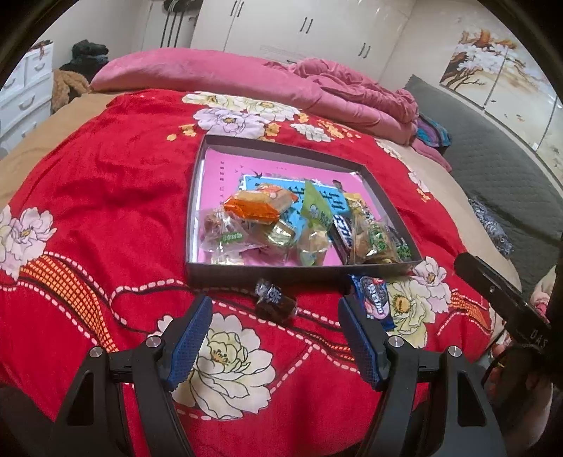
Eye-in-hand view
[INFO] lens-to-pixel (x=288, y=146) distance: 337 millimeters
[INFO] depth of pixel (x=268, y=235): 212 millimeters
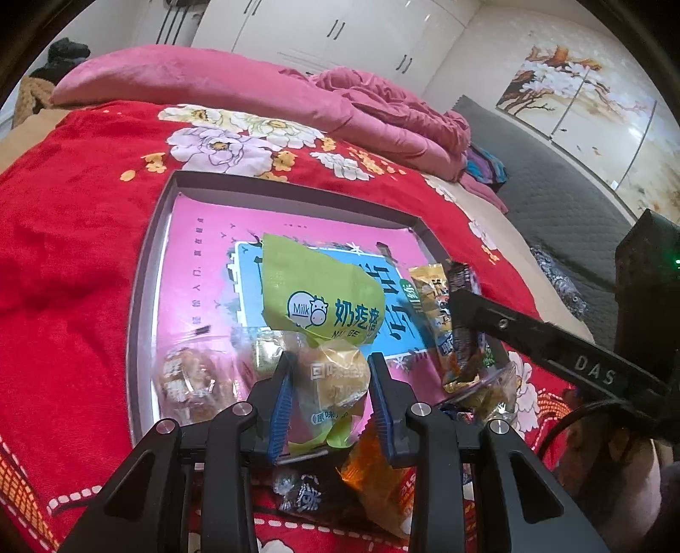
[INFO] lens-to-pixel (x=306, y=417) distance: 101 millimeters
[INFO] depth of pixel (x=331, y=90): 737 millimeters
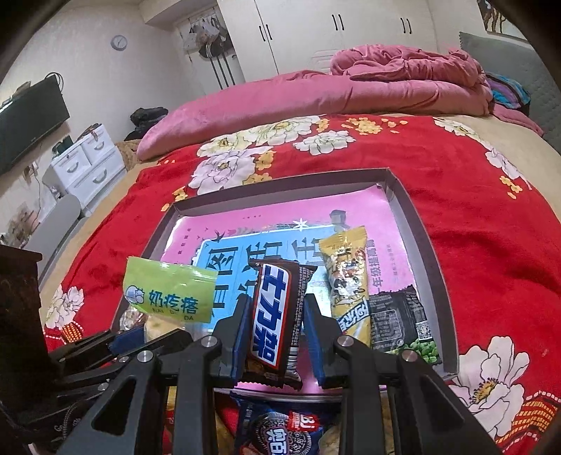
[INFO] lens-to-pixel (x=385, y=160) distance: 260 millimeters
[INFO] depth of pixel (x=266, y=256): 216 millimeters
